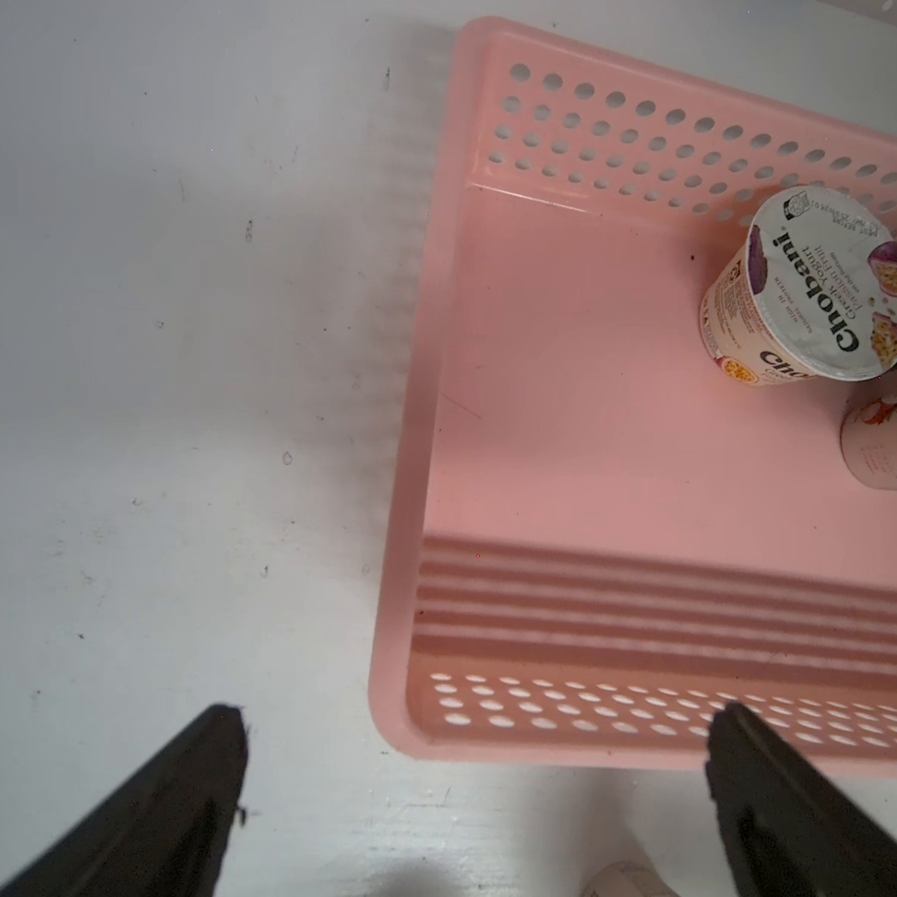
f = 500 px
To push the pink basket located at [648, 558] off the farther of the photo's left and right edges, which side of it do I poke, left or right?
right

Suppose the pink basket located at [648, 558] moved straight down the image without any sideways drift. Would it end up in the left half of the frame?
no

